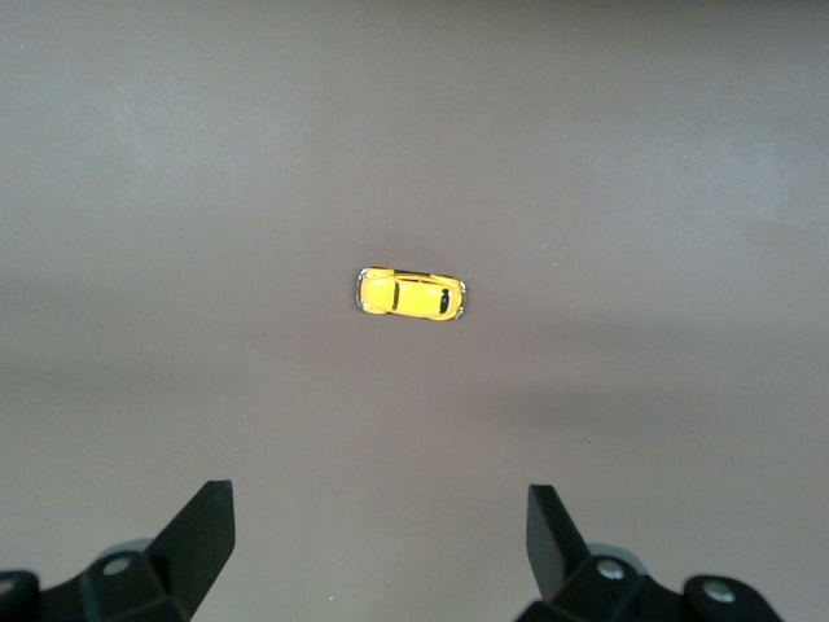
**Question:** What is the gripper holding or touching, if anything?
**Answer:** The gripper isn't holding or touching anything.

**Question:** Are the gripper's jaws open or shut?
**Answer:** The gripper's jaws are open, with a wide gap between them.

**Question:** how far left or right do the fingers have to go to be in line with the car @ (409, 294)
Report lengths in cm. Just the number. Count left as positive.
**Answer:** -0.6

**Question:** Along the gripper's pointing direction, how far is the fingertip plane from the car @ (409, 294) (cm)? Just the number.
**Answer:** 35.0

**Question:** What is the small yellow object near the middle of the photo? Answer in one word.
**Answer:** Car

